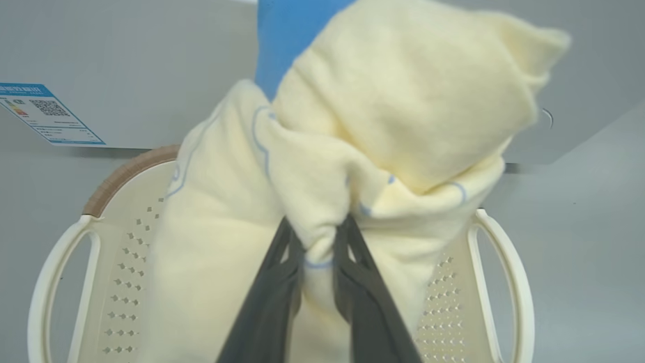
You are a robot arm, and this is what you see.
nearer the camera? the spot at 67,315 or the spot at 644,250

The spot at 67,315.

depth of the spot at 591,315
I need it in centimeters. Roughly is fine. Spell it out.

Thirty-seven centimetres.

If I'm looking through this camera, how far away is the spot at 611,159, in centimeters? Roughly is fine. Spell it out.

Forty-six centimetres.

